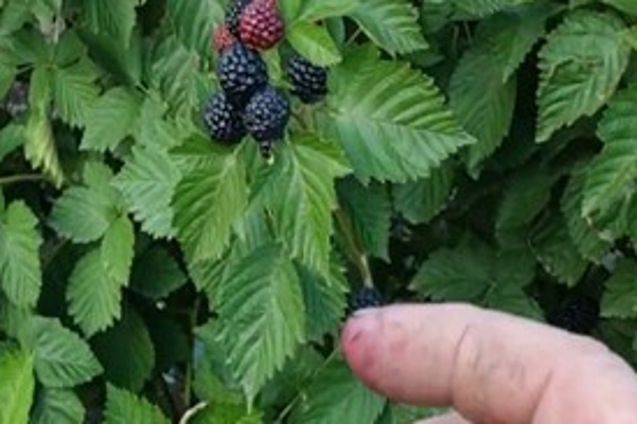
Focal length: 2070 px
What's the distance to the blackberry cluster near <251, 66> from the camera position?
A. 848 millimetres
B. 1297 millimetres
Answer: A
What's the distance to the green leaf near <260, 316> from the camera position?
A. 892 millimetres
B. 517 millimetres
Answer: A
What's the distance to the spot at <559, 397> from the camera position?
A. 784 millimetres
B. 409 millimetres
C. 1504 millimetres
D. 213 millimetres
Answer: A
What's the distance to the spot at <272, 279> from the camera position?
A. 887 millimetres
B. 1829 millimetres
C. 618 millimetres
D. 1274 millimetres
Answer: A
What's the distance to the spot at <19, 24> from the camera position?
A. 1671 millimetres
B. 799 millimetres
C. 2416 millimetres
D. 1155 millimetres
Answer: D
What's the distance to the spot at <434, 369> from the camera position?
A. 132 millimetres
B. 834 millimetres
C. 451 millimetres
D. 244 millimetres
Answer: B
